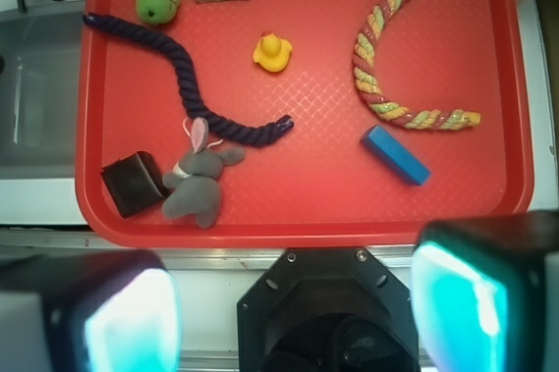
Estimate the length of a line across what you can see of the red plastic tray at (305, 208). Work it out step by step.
Physical span ≈ 40.1 cm
Edges: (80, 86), (524, 86)
Apparent span = 524 − 80 = 444 px
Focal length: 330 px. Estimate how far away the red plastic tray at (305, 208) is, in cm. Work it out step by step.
Depth = focal length × physical span ÷ apparent span = 330 × 40.1 ÷ 444 = 29.8 cm
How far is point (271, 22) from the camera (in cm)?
30.0
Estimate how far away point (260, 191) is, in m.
0.289
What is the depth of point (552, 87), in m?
0.305
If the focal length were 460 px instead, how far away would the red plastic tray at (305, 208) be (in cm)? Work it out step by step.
Depth = focal length × physical span ÷ apparent span = 460 × 40.1 ÷ 444 = 41.5 cm
